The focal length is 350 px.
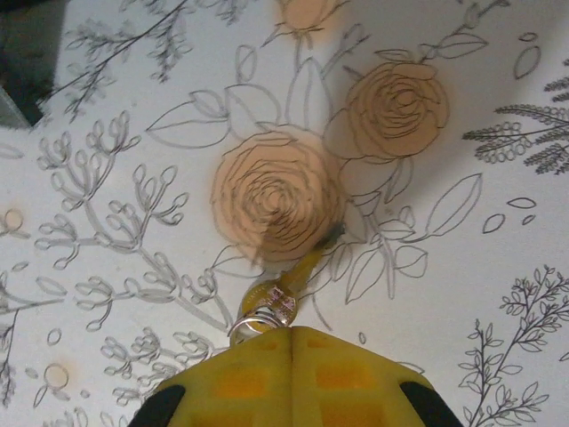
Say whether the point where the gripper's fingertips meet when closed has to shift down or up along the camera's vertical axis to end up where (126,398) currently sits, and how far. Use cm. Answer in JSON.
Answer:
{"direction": "down", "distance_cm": 2.6}

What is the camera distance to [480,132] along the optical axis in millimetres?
91

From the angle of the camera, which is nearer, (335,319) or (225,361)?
(225,361)

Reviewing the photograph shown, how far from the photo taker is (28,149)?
0.370ft

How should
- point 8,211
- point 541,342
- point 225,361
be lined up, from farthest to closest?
point 8,211
point 541,342
point 225,361

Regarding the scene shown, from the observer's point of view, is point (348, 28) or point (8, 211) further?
point (8, 211)

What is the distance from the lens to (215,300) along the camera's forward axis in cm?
10.6

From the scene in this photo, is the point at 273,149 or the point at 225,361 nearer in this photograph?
the point at 225,361

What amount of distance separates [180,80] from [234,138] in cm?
2.4

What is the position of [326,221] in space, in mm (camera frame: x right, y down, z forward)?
(11, 2, 99)

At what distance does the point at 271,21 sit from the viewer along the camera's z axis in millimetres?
98

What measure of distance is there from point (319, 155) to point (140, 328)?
79 millimetres

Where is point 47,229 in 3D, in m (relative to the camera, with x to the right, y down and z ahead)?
(-0.079, 0.006, 0.114)

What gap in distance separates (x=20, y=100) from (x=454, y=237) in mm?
138

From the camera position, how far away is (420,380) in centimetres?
6.5

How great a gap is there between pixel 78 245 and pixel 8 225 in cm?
2.7

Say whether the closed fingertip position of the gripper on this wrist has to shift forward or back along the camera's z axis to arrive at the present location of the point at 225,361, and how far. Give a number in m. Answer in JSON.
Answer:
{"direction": "back", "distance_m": 0.021}

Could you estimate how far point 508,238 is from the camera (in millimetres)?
92

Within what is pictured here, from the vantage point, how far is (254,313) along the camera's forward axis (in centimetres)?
10.2

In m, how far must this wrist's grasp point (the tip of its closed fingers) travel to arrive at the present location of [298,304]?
0.013

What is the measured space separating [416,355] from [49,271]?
11.9 cm

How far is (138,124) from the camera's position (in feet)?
0.348

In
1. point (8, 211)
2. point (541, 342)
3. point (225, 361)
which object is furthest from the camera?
point (8, 211)

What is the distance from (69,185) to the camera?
111mm

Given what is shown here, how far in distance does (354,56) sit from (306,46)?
0.014m

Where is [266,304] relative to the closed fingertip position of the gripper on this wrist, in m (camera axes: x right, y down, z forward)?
(-0.007, -0.009, 0.008)

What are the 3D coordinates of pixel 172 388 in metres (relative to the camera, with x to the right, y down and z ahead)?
(-0.021, 0.032, 0.063)
